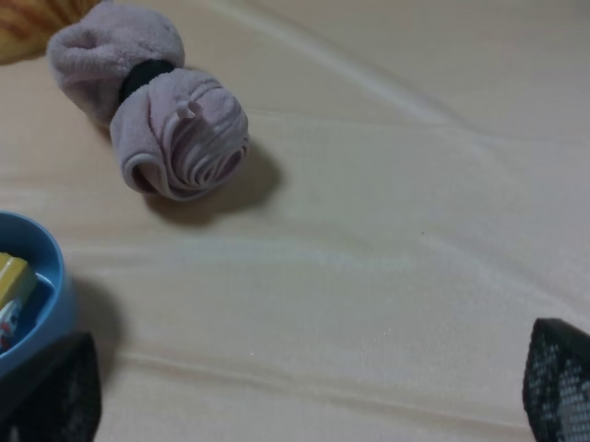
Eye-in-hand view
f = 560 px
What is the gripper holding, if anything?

Nothing

i need the depth for point 231,245

From the viewpoint of this photo, point 231,245 is 43.3 cm away.

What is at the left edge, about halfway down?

It is a round blue container, like a bowl, with something yellow inside.

How far away does the point located at 13,279 sit from the point where this was shot?

The distance between the lens and the point located at 13,279 is 36.9 cm.

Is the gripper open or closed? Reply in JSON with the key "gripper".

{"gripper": "open"}

